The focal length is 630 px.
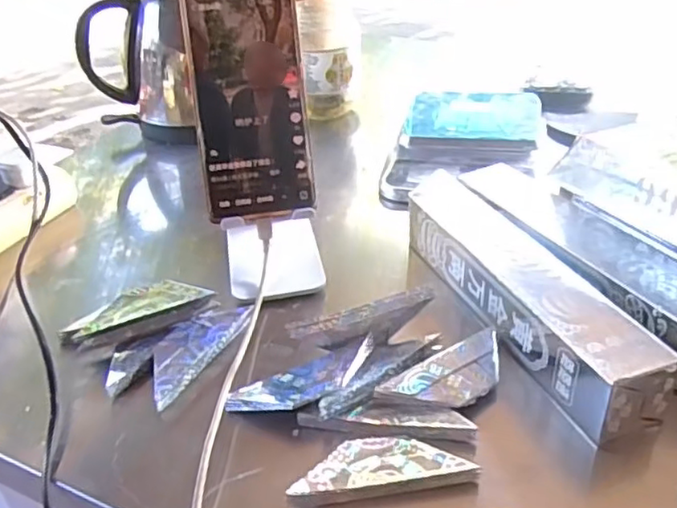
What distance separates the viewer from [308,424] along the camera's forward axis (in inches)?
13.12

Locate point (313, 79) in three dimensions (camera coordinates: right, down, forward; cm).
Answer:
(-2.5, -17.4, 63.0)

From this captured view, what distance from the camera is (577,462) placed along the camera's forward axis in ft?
1.082

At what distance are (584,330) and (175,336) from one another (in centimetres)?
22.9

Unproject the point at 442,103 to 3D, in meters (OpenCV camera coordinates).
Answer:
(0.100, -0.144, 0.606)

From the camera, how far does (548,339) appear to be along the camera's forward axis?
0.330 m

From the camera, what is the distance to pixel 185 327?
387mm

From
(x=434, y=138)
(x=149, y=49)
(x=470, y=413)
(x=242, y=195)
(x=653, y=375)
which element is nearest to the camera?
(x=653, y=375)

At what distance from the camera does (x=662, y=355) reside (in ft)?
0.993

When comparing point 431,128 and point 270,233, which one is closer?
point 270,233

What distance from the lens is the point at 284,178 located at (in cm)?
42.2

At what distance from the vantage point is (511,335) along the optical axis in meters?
0.362

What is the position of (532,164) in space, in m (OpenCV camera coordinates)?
(0.161, -0.075, 0.530)

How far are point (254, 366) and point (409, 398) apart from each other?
0.106 metres

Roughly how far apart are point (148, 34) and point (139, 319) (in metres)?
0.339

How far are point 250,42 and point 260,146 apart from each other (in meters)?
0.067

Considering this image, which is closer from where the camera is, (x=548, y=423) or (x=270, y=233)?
(x=548, y=423)

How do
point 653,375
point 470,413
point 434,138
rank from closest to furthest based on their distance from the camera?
1. point 653,375
2. point 470,413
3. point 434,138

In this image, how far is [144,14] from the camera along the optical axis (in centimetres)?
59.5

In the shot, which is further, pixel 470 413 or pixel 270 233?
pixel 270 233

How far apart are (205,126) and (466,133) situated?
0.245 meters

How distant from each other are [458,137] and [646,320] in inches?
10.25

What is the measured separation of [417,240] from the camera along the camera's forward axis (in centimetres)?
44.8
